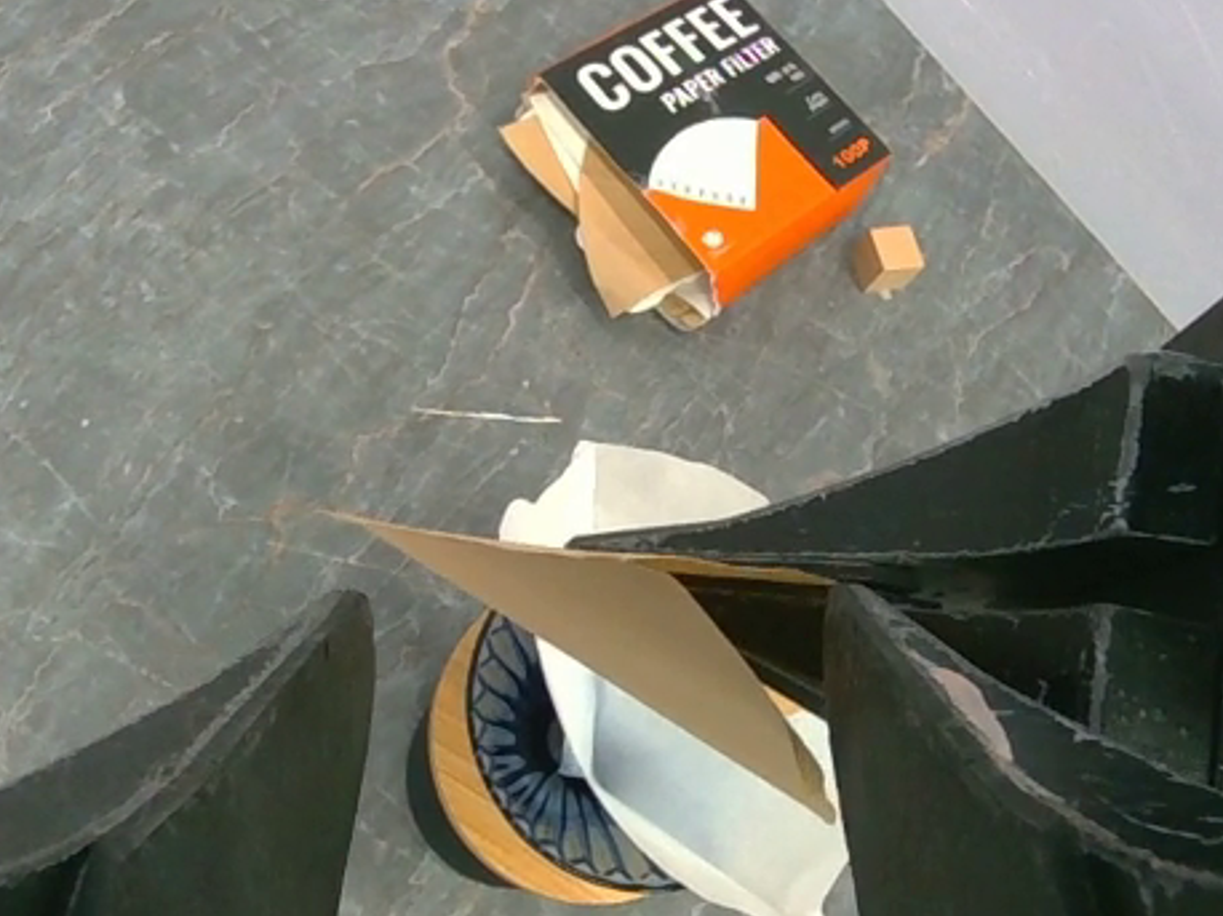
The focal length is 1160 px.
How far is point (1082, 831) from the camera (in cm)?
7.4
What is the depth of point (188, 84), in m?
0.56
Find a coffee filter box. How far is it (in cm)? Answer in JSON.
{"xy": [703, 153], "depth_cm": 55.4}
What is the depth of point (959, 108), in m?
0.69
